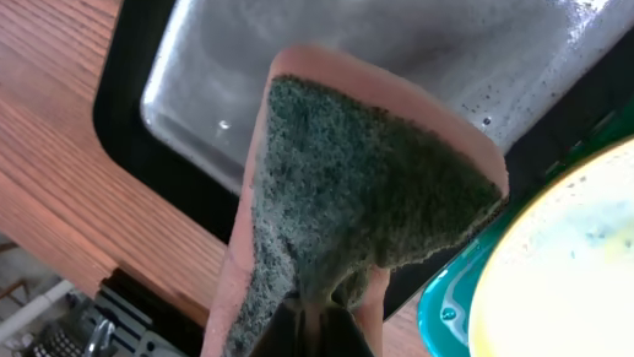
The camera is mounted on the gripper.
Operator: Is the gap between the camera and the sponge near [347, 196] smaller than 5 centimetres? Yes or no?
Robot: No.
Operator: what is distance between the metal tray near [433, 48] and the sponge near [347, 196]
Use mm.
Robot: 104 millimetres.
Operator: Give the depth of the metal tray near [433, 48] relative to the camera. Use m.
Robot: 0.177 metres.
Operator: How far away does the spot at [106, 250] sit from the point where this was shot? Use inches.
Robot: 12.5 inches.
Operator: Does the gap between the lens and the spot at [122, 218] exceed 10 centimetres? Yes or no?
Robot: Yes.
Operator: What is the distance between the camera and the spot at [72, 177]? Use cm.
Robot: 29.5 centimetres.
